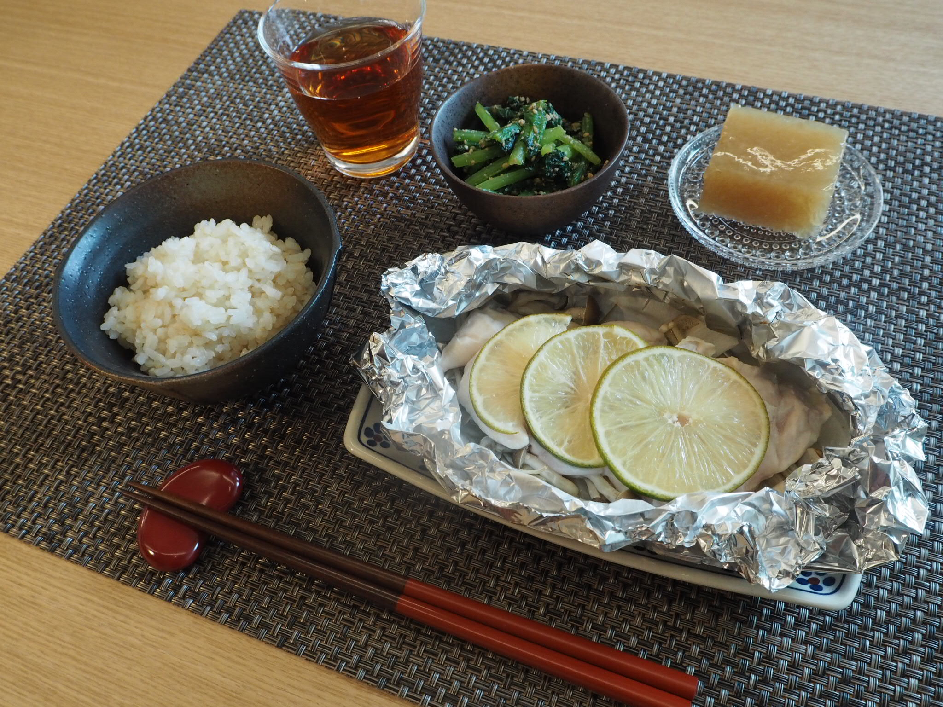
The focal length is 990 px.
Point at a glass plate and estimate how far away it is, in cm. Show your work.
Location: (764, 240)
Endpoints: (672, 201), (875, 223)
Size in the image = √((875 − 672)² + (223 − 201)²) = 204 px
True size ≈ 9.7 cm
Depth = focal length × true size ÷ size in the image = 990 × 9.7 ÷ 204 = 47.1 cm
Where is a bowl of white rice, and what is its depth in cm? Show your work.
Location: (200, 281)
Endpoints: (61, 335), (336, 230)
Size in the image = √((336 − 61)² + (335 − 230)²) = 294 px
True size ≈ 13.0 cm
Depth = focal length × true size ÷ size in the image = 990 × 13.0 ÷ 294 = 43.8 cm
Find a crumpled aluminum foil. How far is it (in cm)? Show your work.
Location: (697, 524)
Endpoints: (371, 336), (923, 496)
Size in the image = √((923 − 371)² + (496 − 336)²) = 575 px
True size ≈ 21.7 cm
Depth = focal length × true size ÷ size in the image = 990 × 21.7 ÷ 575 = 37.4 cm
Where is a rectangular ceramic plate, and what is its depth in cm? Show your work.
Location: (412, 472)
Endpoints: (344, 438), (842, 608)
Size in the image = √((842 − 344)² + (608 − 438)²) = 526 px
True size ≈ 19.7 cm
Depth = focal length × true size ÷ size in the image = 990 × 19.7 ÷ 526 = 37.1 cm
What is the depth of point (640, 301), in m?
0.42
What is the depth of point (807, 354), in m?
0.38
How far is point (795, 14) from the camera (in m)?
0.58
